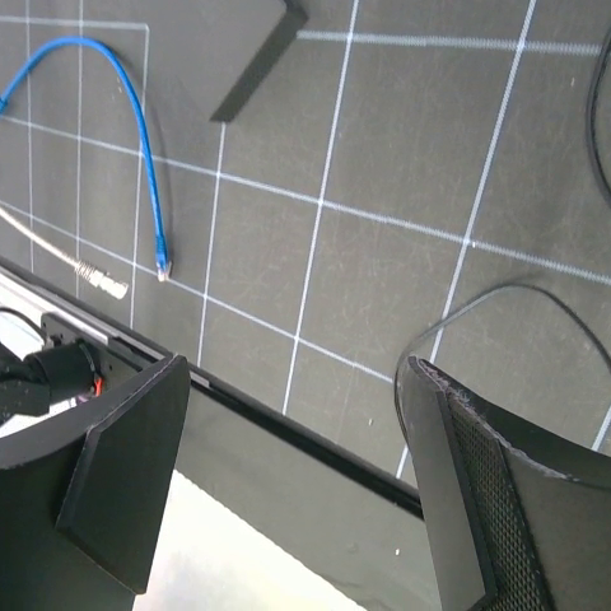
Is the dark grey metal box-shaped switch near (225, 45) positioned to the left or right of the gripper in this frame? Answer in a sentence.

With respect to the fingers, the dark grey metal box-shaped switch near (225, 45) is located on the left.

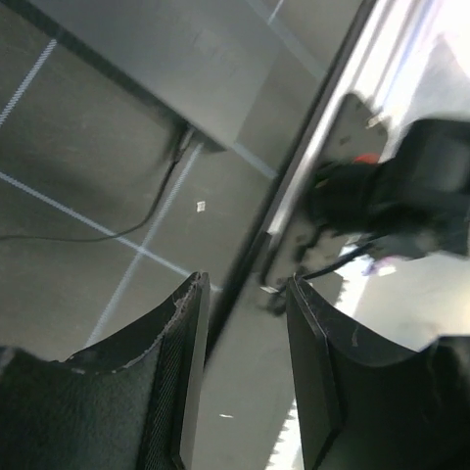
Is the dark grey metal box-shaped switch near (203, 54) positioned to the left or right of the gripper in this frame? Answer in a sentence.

With respect to the fingers, the dark grey metal box-shaped switch near (203, 54) is located on the left.

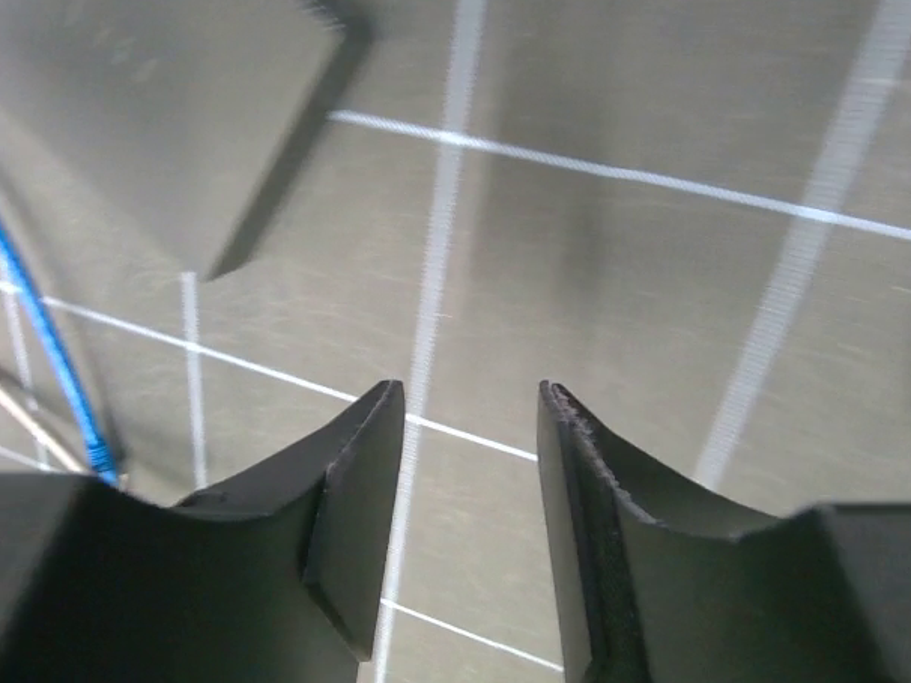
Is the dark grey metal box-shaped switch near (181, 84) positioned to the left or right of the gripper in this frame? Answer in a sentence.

With respect to the fingers, the dark grey metal box-shaped switch near (181, 84) is located on the left.

